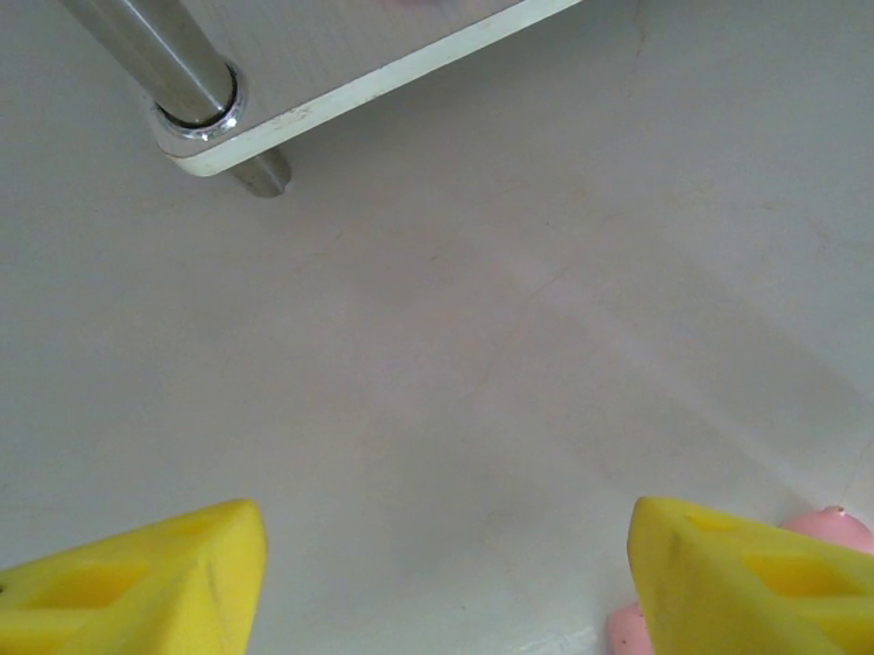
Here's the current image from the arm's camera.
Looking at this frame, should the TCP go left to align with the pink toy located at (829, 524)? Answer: no
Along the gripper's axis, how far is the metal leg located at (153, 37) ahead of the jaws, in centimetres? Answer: 8.7 centimetres ahead.
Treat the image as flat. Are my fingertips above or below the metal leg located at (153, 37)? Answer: The fingertips appear below the metal leg located at (153, 37) in the image.
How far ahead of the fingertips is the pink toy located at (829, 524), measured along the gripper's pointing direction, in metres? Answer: The pink toy located at (829, 524): 0.083 metres.
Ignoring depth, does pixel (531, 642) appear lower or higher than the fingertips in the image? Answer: In the image, pixel (531, 642) appears lower than the fingertips.
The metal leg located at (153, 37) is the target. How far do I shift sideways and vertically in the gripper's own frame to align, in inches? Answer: You'd move 3.0 inches to the left and 3.1 inches up.
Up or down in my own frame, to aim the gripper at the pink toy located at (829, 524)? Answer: For pointing at the pink toy located at (829, 524), the required vertical shift in the end effector's frame is down.
